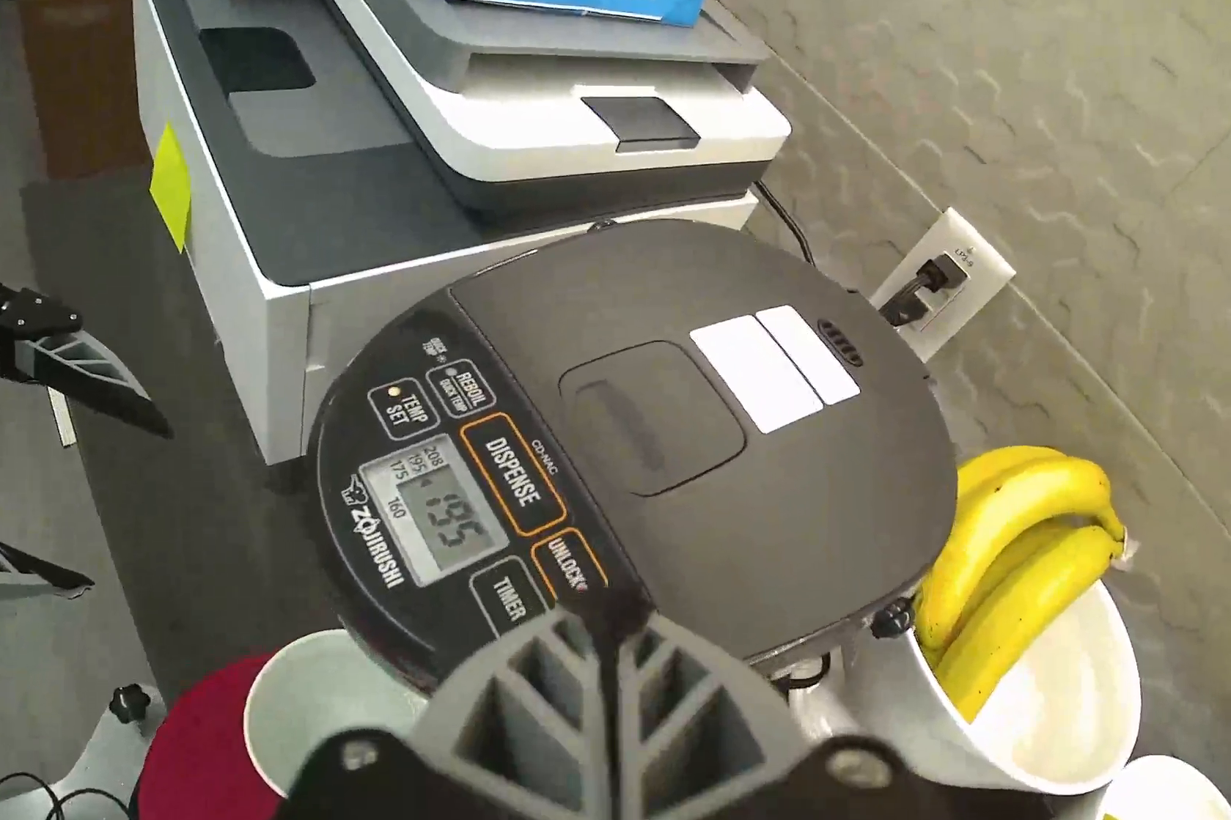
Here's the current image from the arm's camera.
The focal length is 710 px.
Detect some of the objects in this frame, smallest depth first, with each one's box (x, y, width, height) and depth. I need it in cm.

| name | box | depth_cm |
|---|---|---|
| white bowl | [243, 629, 184, 168] | 40.3 |
| yellow banana | [933, 525, 187, 196] | 42.0 |
| yellow banana | [918, 457, 207, 192] | 44.0 |
| yellow banana | [958, 446, 105, 58] | 47.1 |
| white bowl | [842, 581, 299, 215] | 47.2 |
| yellow sticky note | [150, 123, 41, 129] | 50.8 |

